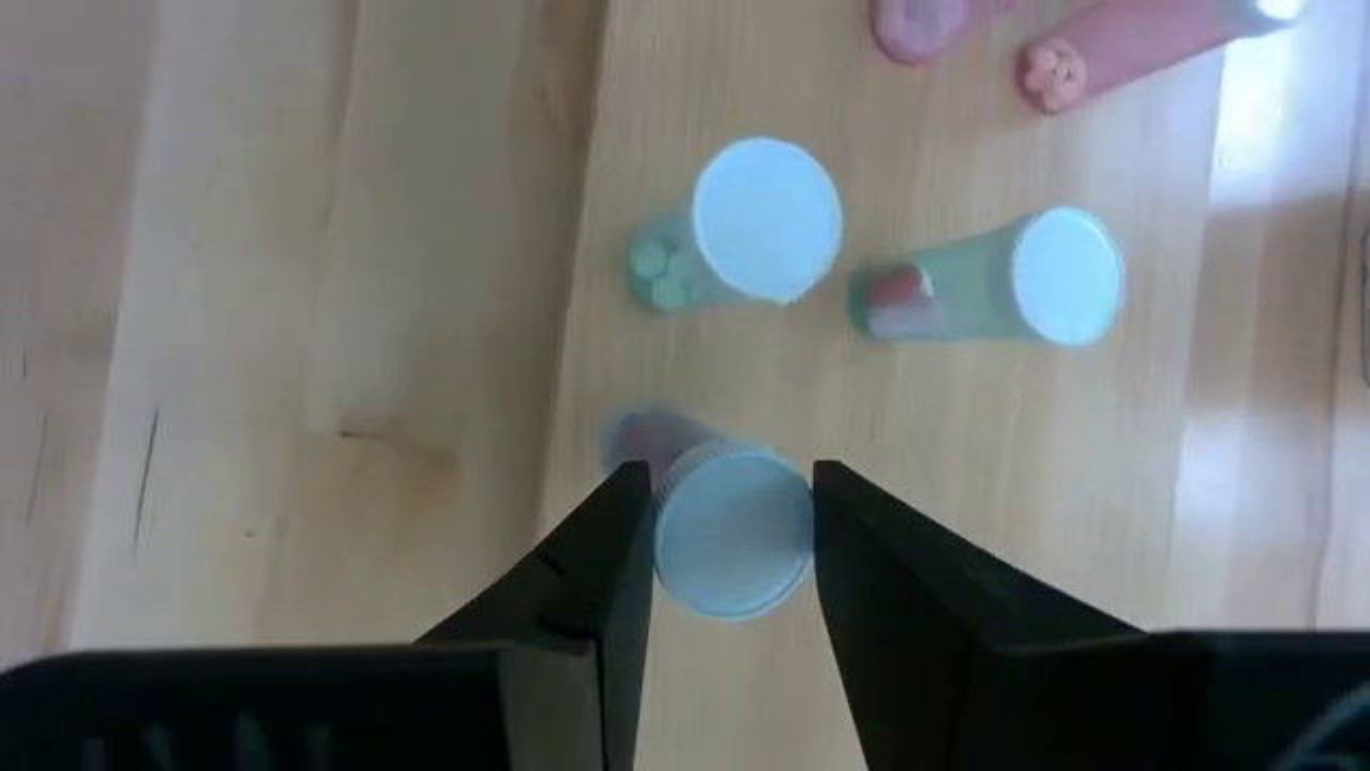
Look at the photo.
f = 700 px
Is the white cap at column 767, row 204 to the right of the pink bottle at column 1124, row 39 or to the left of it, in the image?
Left
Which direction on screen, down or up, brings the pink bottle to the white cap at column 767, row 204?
Down
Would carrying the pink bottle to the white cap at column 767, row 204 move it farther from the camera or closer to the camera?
Closer
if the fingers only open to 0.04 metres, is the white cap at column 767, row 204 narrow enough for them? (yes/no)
Yes
